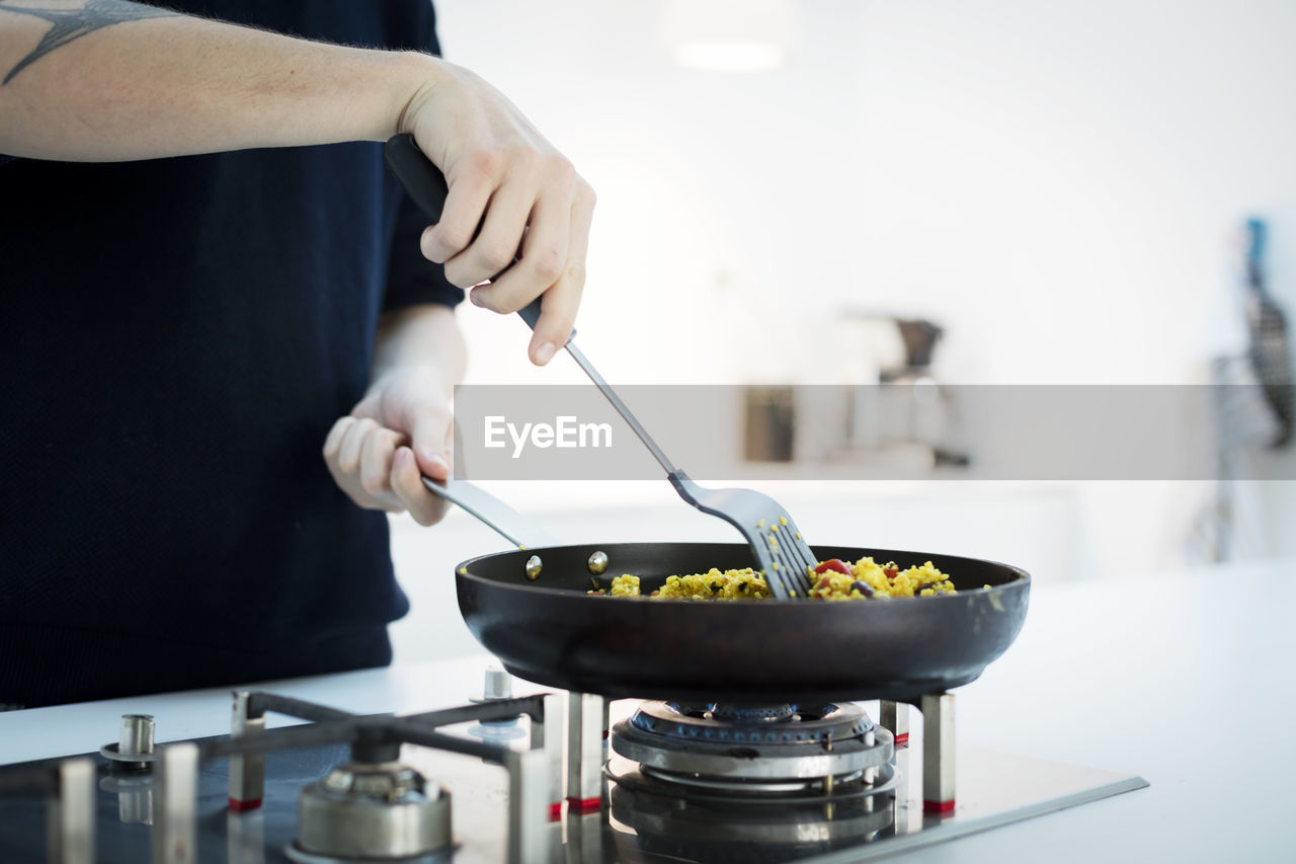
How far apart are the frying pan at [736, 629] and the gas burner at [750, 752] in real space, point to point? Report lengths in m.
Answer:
0.110
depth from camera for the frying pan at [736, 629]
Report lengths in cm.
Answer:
80.2
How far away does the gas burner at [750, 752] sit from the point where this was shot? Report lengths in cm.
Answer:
88.8
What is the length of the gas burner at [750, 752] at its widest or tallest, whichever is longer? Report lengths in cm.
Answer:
13.6
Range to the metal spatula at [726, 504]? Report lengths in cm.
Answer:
95.1
